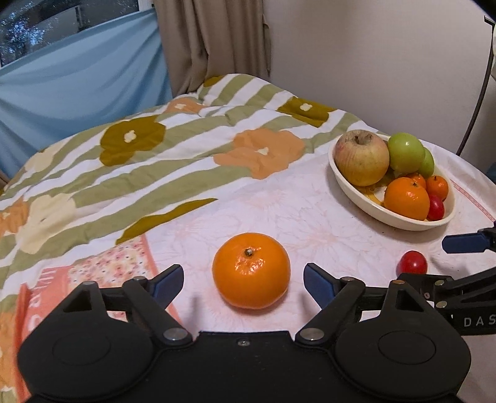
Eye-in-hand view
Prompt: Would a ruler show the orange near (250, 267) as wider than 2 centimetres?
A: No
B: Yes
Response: B

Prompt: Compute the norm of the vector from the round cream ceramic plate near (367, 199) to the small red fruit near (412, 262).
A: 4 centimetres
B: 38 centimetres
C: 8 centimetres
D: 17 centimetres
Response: C

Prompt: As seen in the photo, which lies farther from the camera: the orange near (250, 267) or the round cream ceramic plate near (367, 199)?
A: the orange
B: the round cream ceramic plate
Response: B

